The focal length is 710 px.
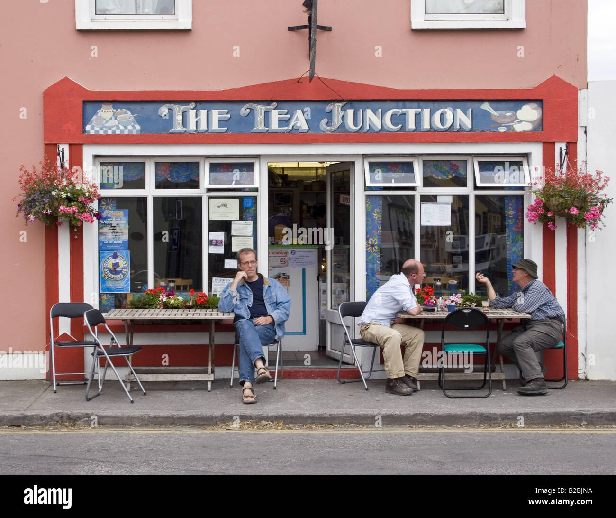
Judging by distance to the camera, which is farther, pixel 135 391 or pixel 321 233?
pixel 321 233

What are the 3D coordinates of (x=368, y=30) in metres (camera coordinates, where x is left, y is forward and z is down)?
(-0.77, 8.98, -2.90)

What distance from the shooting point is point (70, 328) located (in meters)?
8.91

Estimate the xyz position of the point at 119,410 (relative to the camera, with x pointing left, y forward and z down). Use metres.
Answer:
(1.99, 7.46, 1.59)

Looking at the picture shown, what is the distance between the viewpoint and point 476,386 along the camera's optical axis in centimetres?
864

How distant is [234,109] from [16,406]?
170 inches

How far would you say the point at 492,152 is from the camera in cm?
904

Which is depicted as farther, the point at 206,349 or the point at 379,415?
the point at 206,349

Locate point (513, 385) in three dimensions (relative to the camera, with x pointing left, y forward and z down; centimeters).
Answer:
(-253, 871, 156)

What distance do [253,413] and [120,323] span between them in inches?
103

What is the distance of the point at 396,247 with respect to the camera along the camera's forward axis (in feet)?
30.2

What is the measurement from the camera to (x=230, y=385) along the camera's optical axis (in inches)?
339

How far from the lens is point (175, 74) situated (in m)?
8.93

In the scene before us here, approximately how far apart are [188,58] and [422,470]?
5.86m

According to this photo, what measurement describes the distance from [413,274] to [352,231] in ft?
4.26

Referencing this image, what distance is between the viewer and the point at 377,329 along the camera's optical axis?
8281 mm

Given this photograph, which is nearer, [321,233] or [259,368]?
[259,368]

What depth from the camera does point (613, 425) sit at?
736cm

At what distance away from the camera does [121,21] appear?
8883 mm

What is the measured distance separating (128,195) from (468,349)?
4.64 metres

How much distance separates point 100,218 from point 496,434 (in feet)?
17.8
